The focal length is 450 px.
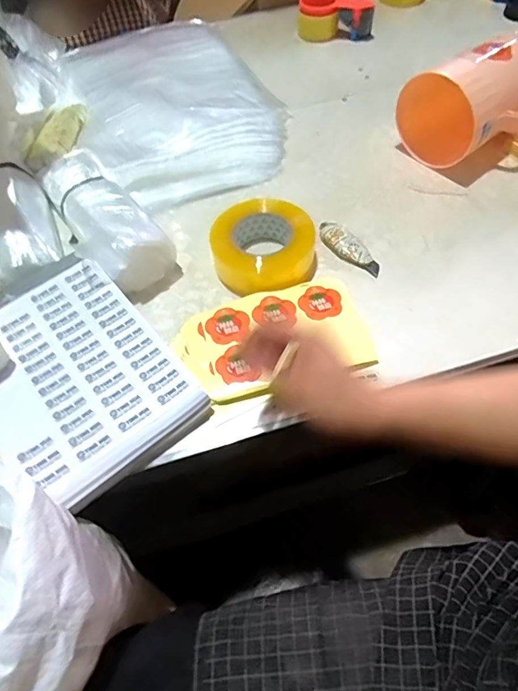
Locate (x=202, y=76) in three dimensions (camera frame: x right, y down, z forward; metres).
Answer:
(-0.106, -0.504, 0.849)

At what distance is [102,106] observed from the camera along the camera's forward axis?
0.81 metres

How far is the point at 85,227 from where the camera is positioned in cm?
60.2

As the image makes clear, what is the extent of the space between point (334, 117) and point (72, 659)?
85.8 cm

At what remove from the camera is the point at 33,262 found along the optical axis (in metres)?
0.62

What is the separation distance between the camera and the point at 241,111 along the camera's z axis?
2.624 ft

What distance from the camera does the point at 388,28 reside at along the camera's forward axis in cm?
98.7

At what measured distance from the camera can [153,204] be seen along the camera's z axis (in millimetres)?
702

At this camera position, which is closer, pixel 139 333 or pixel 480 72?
pixel 139 333

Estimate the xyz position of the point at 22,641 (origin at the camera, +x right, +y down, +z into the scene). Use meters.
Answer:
(-0.165, 0.207, 0.315)

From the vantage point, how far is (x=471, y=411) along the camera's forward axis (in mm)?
372

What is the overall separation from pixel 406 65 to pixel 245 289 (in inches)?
25.91

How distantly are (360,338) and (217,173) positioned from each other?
368 millimetres

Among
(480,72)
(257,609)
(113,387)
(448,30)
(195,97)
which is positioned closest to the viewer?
(257,609)

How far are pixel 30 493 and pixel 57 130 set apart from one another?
64.3cm

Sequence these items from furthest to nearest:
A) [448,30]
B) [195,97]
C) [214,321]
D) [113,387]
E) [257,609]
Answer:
[448,30] > [195,97] > [214,321] > [113,387] > [257,609]

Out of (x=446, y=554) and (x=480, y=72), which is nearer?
(x=446, y=554)

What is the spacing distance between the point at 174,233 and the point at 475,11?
0.94 meters

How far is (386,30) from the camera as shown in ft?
3.23

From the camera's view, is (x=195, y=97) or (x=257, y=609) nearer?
(x=257, y=609)

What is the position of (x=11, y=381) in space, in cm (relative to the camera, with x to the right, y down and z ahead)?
(-28.1, 4.1, 51.3)

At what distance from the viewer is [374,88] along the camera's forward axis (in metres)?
0.87

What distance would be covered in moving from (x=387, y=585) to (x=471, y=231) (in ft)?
1.53
